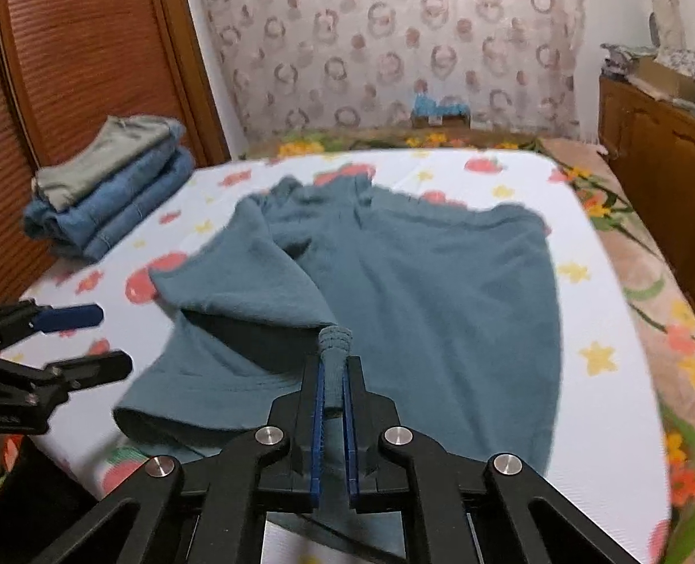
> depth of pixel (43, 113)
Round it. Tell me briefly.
64 cm.
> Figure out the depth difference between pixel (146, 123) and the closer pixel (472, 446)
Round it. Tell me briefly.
32 cm.
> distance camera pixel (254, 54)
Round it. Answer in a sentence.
That's 188 cm.
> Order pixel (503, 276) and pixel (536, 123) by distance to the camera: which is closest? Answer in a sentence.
I'd say pixel (503, 276).
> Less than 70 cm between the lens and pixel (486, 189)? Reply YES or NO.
YES
